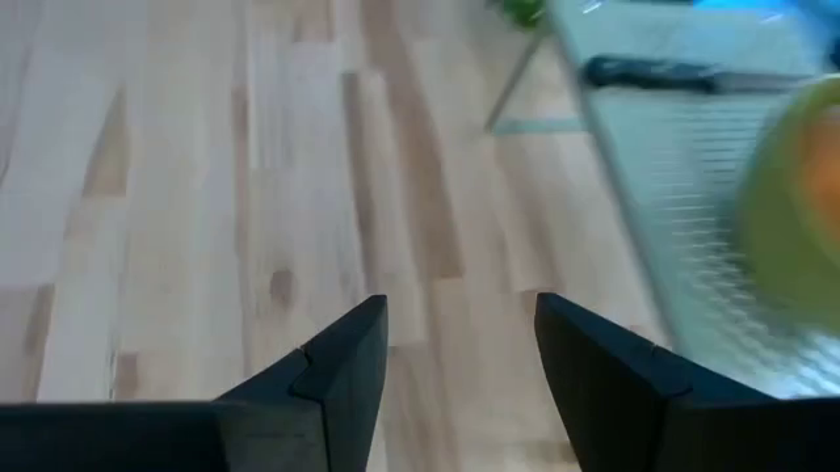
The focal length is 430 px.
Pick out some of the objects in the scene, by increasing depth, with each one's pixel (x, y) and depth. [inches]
- green bowl: [792, 255]; 7.0 in
- black handled knife: [600, 70]; 10.6 in

